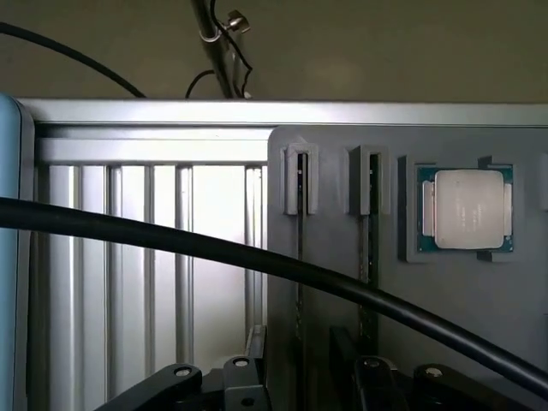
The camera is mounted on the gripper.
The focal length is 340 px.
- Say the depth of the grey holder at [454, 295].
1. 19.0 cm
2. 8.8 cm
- 1. 19.0 cm
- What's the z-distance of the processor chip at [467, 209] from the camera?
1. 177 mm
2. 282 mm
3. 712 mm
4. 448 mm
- 1. 177 mm
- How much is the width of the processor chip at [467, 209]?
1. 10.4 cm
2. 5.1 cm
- 2. 5.1 cm
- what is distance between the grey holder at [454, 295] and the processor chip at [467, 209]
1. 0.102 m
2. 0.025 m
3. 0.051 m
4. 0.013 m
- 3. 0.051 m
